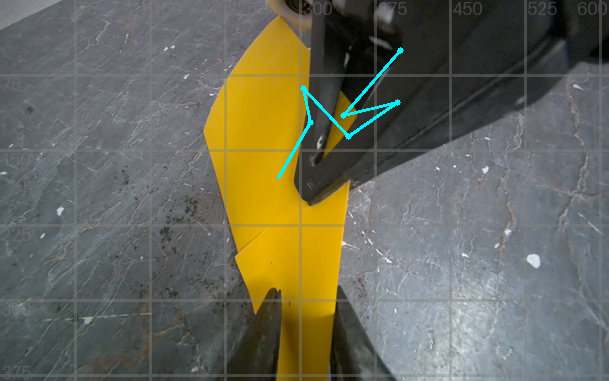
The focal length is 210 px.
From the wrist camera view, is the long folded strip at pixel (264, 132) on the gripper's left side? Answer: Yep.
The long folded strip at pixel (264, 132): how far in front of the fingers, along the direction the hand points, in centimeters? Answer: 6.1 centimetres.
